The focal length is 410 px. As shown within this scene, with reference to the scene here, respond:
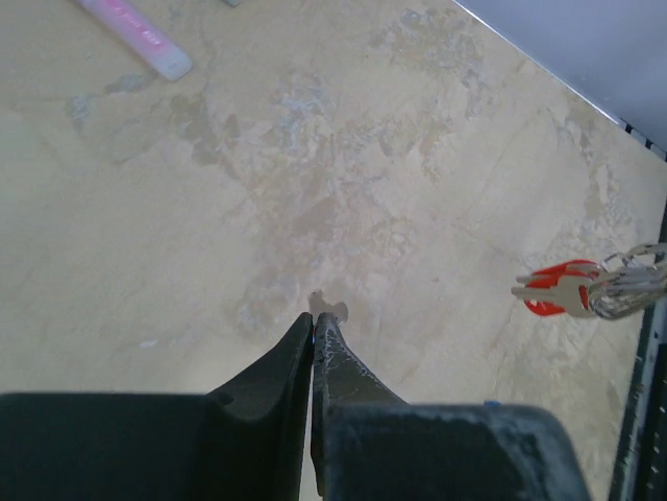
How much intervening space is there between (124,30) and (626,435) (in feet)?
1.555

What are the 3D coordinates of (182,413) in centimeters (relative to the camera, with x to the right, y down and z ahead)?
(-1.2, 1.3, 3.2)

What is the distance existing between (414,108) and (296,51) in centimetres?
10.9

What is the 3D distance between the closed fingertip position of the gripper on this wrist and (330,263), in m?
0.133

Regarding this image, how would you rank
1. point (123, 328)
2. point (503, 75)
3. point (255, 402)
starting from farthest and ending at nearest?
point (503, 75) → point (123, 328) → point (255, 402)

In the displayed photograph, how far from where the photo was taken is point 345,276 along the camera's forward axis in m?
0.281

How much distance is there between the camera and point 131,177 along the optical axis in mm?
257

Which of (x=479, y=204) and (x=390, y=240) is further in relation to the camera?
(x=479, y=204)

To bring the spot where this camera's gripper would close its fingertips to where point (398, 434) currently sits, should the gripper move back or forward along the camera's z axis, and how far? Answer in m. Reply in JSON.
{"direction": "back", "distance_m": 0.117}

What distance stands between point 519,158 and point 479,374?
20.1cm

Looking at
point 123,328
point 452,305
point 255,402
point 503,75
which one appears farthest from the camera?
point 503,75

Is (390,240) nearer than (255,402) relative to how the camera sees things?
No

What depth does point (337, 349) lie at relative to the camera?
0.342 feet

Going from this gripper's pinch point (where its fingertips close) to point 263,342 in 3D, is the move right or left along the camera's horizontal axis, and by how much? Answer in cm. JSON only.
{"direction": "left", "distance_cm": 3.9}

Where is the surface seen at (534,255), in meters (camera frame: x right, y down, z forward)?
(0.164, 0.001, 0.338)

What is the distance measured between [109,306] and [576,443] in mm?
332

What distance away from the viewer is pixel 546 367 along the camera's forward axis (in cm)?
30.7

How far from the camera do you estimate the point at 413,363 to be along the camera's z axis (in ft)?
0.904

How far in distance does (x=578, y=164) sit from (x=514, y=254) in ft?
0.453

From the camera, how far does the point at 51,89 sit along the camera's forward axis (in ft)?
0.850

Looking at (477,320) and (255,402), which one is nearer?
(255,402)

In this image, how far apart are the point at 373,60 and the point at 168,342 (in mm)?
281

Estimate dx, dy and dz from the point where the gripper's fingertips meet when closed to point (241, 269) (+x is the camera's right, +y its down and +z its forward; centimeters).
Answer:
(-5.4, -1.5, 11.2)

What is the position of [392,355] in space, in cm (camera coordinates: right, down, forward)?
(3.6, 6.8, 27.3)

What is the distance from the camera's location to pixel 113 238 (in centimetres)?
24.2

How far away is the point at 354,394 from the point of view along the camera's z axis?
76mm

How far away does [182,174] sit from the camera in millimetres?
268
